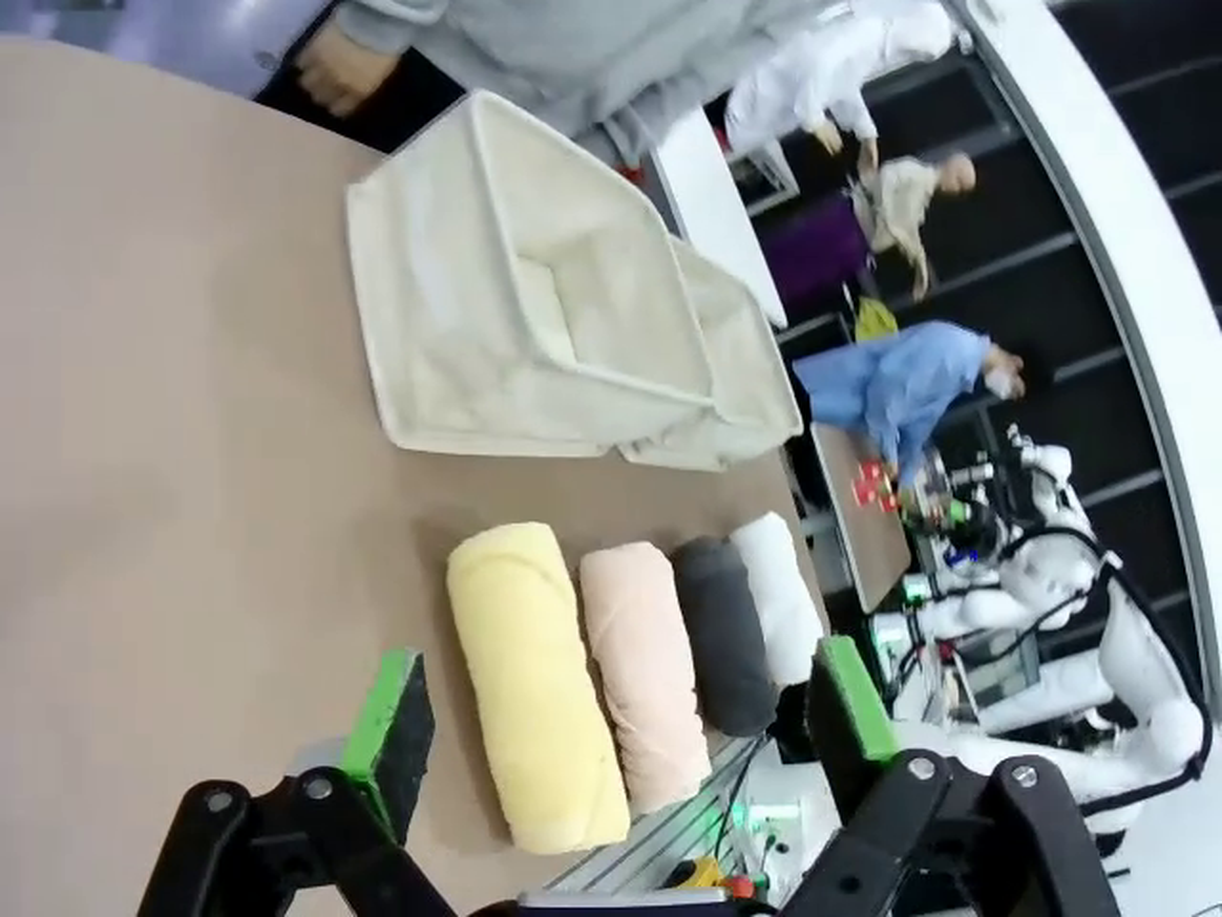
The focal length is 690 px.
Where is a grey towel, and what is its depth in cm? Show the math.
Location: (736, 688)
Opposite edges: (701, 537), (747, 737)
Apparent span = sqrt((747 - 701)^2 + (737 - 537)^2) = 205 px
Physical span: about 21.2 cm
Distance from the camera = focal length * physical span / apparent span = 690 * 21.2 / 205 = 71.4 cm
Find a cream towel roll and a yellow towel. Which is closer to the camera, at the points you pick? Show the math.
Cream towel roll: pixel (634, 619), depth: about 53.6 cm
Yellow towel: pixel (548, 744), depth: about 39.5 cm
Compare the depths: 39.5 < 53.6
Closer: yellow towel
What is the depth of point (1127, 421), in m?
3.565
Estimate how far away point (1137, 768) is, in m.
0.675
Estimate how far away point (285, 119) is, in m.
0.441
